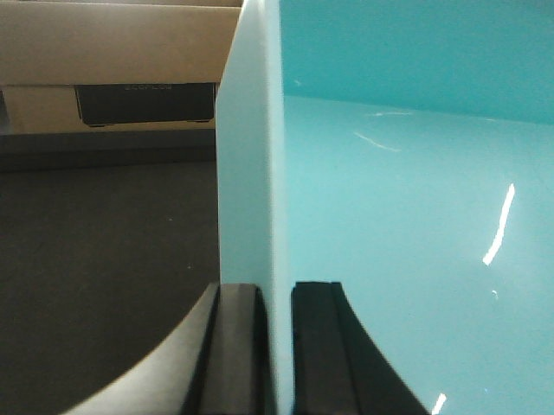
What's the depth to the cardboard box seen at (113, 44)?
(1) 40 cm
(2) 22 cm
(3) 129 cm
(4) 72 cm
(4)
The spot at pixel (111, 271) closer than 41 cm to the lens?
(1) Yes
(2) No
(2)
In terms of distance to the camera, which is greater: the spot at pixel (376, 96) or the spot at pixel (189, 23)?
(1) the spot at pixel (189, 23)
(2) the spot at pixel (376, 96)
(1)
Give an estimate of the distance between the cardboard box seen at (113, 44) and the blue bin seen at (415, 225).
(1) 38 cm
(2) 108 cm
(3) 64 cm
(3)
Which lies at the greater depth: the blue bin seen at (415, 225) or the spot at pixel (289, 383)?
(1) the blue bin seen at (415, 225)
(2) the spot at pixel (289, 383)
(1)
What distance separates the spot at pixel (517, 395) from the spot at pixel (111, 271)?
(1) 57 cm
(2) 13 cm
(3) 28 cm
(1)
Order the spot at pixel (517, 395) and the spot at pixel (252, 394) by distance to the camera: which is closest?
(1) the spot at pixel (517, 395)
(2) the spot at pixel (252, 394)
(2)
